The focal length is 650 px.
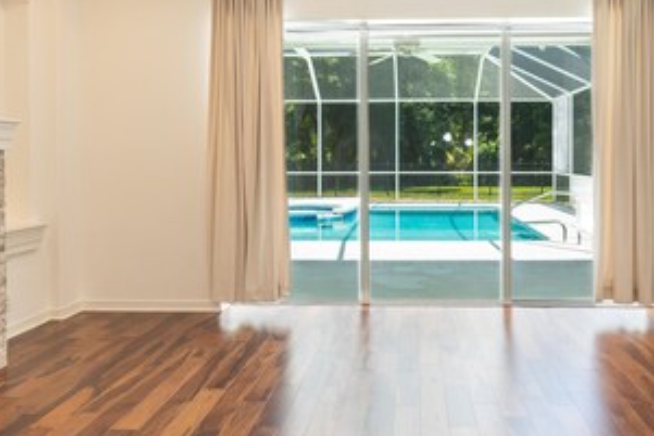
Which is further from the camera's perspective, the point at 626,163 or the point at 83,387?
the point at 626,163

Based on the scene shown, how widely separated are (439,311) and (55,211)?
2.90 metres

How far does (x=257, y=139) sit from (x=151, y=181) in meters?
0.90

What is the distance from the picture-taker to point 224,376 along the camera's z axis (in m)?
3.66

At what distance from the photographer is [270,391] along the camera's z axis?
3406mm

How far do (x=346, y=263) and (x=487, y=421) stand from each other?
2582mm

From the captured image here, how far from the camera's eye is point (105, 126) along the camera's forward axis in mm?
5068

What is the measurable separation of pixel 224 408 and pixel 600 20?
3.68 m

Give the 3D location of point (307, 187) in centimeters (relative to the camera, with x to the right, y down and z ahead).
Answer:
(-14, -25, 517)

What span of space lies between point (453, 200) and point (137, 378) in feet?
8.92

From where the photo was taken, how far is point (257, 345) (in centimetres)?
419

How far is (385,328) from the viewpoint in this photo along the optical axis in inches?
176

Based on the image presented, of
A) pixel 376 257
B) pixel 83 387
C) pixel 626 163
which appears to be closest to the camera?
pixel 83 387

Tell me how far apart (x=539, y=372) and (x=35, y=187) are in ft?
11.7

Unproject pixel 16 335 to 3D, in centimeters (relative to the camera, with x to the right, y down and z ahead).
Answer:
(-201, 74, 457)

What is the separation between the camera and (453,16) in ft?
15.6

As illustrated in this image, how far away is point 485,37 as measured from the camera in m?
4.95

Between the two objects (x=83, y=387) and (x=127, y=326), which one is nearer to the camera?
(x=83, y=387)

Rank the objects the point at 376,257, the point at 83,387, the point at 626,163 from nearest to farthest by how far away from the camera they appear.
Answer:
the point at 83,387
the point at 626,163
the point at 376,257

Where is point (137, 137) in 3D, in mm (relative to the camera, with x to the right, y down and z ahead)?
(-1414, -628, 5049)

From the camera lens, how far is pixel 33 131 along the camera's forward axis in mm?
4685

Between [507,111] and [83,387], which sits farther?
[507,111]

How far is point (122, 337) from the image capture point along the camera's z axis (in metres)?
4.48
